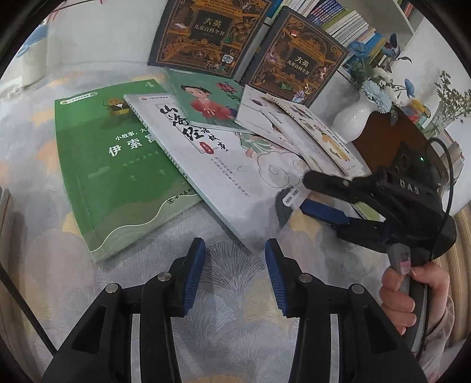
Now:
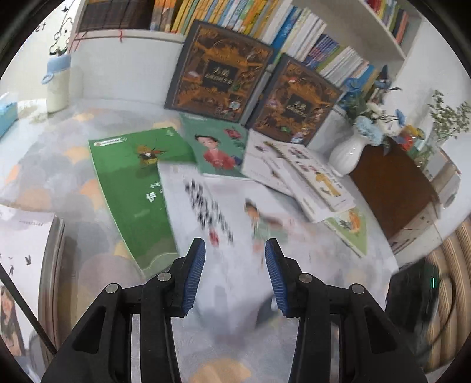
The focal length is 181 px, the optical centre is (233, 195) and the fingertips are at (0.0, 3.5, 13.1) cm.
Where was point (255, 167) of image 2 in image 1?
[253, 119]
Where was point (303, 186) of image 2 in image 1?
[309, 144]
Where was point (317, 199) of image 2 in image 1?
[326, 160]
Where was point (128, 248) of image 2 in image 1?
[76, 220]
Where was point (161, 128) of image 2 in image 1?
[140, 81]
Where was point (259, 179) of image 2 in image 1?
[258, 132]
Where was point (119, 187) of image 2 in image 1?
[78, 143]
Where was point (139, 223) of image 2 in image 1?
[95, 184]
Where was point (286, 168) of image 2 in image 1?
[289, 124]
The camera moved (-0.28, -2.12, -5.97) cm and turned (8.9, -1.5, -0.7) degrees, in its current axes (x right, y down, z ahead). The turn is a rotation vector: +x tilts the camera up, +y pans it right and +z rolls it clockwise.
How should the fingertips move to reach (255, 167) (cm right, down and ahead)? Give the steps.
In image 1: (253, 119)
Lens distortion: too large to triangulate
Depth: about 32.0 cm
Right of the camera: about 3.8 cm
Down from the camera: about -5.1 cm
Offset = (right, down, depth) - fingertips = (3.8, -5.1, 32.0) - (0.0, 3.5, 13.1) = (3.8, -8.6, 18.9) cm
Between the fingers? no
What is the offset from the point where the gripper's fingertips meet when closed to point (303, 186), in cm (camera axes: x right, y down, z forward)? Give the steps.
In image 1: (309, 144)
Lens distortion: too large to triangulate
Depth: about 33.1 cm
Right of the camera: about 13.4 cm
Down from the camera: about -1.8 cm
Offset = (right, down, depth) - fingertips = (13.4, -1.8, 33.1) - (0.0, 3.5, 13.1) = (13.4, -5.3, 20.0) cm
Between the fingers? no
